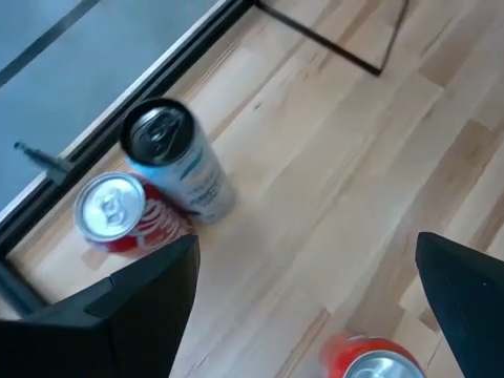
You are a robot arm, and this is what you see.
Would light from a torch held at the can located at (358,356) have to travel right or left across the picture to reach the canned beverage located at (165,145)? Answer in JSON.
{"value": "left"}
To avoid crossing, the arm entering from the image's right edge should take which object, the canned beverage located at (165,145) or the can located at (358,356)? Answer in JSON.
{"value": "the can"}
Which of the canned beverage located at (165,145) or the can located at (358,356) survives longer if the picture is cropped downward from its top? Answer in JSON.
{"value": "the can"}
